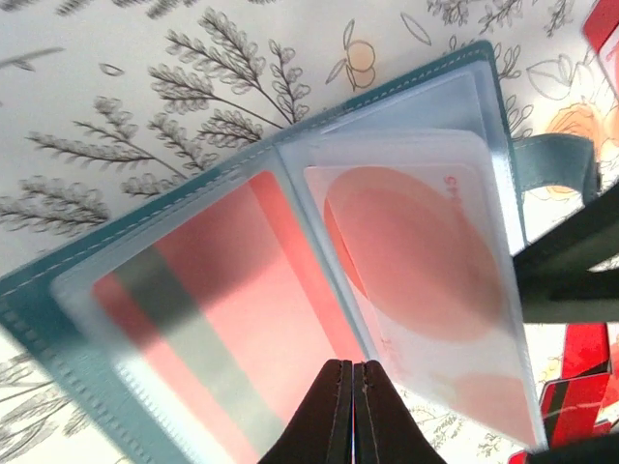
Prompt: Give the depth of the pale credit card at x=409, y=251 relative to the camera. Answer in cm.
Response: ~10.0 centimeters

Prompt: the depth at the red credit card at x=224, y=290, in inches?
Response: ~4.8 inches

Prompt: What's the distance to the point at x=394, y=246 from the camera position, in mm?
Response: ~104 millimeters

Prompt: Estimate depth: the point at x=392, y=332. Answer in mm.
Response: ~125 millimeters

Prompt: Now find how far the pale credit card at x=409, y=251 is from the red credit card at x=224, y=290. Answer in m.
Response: ~0.055 meters

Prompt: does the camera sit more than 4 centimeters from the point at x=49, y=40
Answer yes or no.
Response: yes

